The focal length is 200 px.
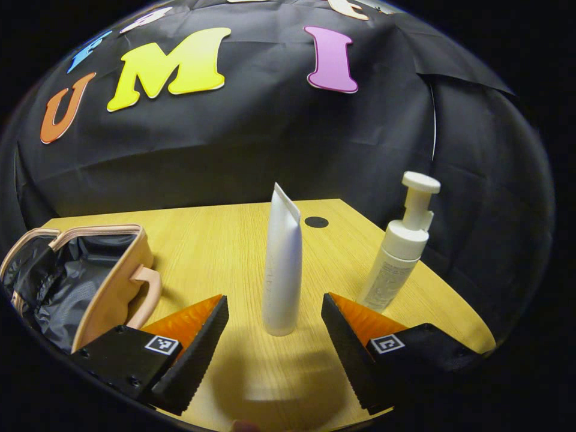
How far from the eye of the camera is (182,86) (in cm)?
29.5

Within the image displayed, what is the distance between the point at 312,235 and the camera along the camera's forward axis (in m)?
0.356

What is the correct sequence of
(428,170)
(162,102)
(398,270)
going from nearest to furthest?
(398,270) < (162,102) < (428,170)

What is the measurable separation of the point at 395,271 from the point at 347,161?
0.414m

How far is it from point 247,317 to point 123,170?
49.6 cm

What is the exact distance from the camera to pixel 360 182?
0.521 meters

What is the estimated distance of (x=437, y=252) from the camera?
19.02 inches

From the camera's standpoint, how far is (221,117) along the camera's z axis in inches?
14.27

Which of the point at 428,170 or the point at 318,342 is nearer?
the point at 318,342

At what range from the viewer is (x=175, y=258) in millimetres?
266

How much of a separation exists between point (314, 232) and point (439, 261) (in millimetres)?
495

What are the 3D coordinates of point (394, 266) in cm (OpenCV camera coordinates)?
(9.4, 4.9, 14.4)

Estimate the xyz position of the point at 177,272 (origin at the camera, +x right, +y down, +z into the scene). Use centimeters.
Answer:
(-16.2, 9.4, 23.7)

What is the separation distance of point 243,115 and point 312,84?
0.193 metres

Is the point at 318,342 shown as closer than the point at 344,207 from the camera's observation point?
Yes

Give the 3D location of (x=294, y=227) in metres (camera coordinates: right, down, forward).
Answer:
(0.004, 0.008, 0.121)

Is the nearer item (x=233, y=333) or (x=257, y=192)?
(x=233, y=333)

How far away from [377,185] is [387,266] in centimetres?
45.3

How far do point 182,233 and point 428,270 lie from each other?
46.8 cm

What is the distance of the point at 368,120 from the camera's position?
0.436 meters

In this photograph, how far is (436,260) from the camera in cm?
48.5

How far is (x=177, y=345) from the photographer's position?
5.7 cm

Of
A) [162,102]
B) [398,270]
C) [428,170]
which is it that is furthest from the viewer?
[428,170]
